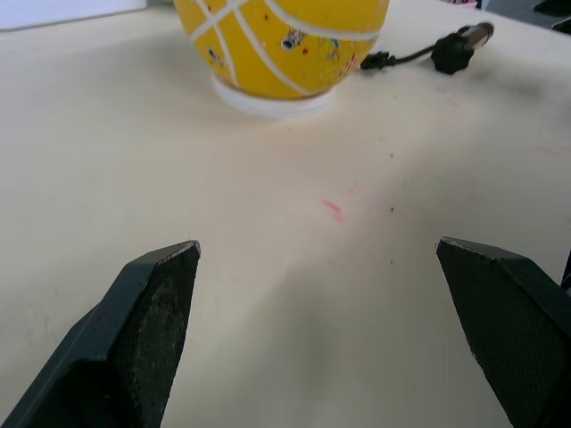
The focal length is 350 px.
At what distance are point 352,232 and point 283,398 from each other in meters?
0.100

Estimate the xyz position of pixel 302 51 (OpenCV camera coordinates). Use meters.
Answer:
(0.011, -0.113, 0.245)

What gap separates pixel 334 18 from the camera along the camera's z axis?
0.231 meters

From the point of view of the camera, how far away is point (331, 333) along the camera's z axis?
14.5 cm

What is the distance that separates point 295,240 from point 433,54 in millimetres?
342

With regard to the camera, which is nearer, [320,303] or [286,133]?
[320,303]

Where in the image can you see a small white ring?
[272, 101]

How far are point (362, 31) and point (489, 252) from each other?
0.220 meters

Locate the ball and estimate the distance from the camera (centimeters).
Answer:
(285, 40), 23.6 centimeters

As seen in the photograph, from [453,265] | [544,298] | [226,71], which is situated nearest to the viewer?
[544,298]

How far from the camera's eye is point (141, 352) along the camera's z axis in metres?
0.064

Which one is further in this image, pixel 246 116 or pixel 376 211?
pixel 246 116

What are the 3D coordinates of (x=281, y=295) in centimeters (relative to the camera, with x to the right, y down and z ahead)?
(-0.2, 3.7, 15.9)

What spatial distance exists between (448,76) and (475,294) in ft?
1.270

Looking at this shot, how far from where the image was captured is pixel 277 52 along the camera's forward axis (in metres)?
0.245

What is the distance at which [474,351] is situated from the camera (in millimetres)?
87

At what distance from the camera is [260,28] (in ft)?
0.758

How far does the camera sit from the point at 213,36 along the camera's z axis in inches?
9.78

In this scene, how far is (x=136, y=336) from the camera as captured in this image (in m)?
0.062
